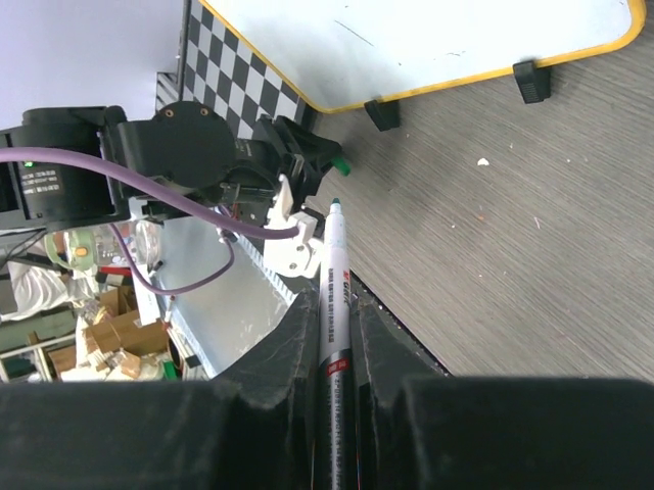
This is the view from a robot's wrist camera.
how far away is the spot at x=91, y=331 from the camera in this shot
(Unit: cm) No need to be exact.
Approximately 320 centimeters

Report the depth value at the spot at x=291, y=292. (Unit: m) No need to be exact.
Approximately 0.62 meters

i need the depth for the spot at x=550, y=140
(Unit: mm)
Approximately 310 millimeters

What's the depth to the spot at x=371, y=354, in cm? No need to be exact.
Approximately 9 centimeters

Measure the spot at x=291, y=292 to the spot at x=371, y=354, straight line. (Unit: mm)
Approximately 529 millimeters

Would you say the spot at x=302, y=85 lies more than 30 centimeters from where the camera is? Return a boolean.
True

